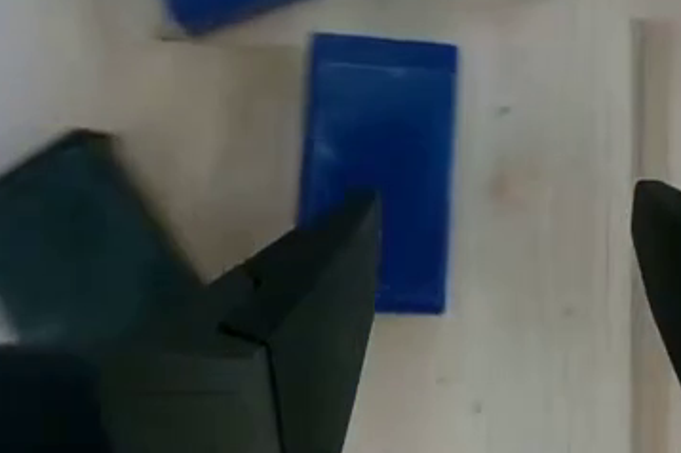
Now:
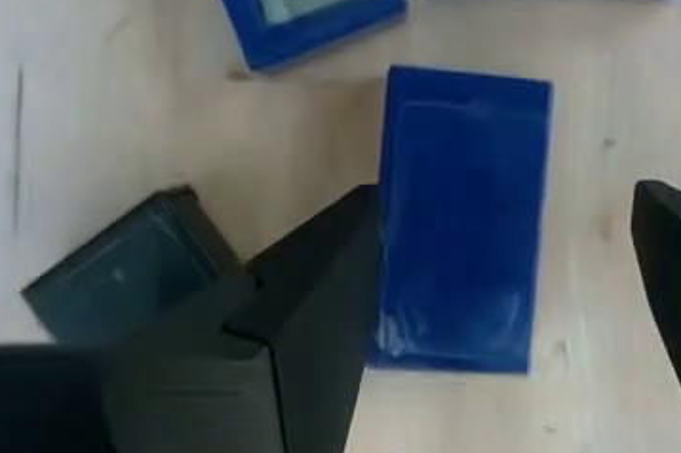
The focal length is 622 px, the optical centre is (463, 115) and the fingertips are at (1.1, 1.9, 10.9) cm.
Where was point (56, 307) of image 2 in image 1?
out of view
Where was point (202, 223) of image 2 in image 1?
[124, 165]
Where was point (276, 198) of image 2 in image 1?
[197, 147]
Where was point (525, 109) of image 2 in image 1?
[436, 70]
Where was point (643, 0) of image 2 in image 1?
out of view
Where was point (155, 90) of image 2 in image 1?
[85, 48]
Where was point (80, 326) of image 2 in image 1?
out of view
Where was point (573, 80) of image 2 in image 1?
[472, 53]
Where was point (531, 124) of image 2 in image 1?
[441, 84]
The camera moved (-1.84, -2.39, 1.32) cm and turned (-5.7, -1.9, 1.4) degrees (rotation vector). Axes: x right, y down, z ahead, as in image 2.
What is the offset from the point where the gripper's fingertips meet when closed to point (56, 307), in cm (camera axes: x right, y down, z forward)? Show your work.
In image 1: out of view, so can't triangulate
Estimated depth ~ 12.0 cm
Right of the camera = (x - centre x) * depth / focal length = (56 - 463) * 12.0 / 622 = -7.9 cm
Down from the camera = (y - centre y) * depth / focal length = (307 - 115) * 12.0 / 622 = 3.7 cm
From the fingertips = (right, down, depth) - fingertips = (-7.9, 3.7, 12.0) - (1.1, 1.9, 10.9) = (-9.0, 1.8, 1.1) cm
Is that point where the fingertips would close? no
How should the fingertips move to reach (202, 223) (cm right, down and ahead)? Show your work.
In image 1: (124, 165)
Lens distortion: small
With the camera's turn undone = (124, 165) rotated by (5.7, 1.9, -1.4) degrees = (152, 111)
Disparity in y = 111 - 223 = -112 px
Pixels from centre = 111 - 115 = -4 px
Depth = (focal length * move down - pixels from centre * move ahead) / disparity = (622 * (-2.39) - (-4) * 1.32) / (-112) = (-1486.58 - (-5.28)) / (-112) = -1481.3 / (-112) = 13.2 cm
Right of the camera = (x - centre x) * depth / focal length = (202 - 463) * 13.2 / 622 = -5.5 cm
Down from the camera = (y - centre y) * depth / focal length = (223 - 115) * 13.2 / 622 = 2.3 cm
From the fingertips = (right, down, depth) - fingertips = (-5.5, 2.3, 13.2) - (1.1, 1.9, 10.9) = (-6.6, 0.4, 2.3) cm
Is that point where the fingertips would close? no
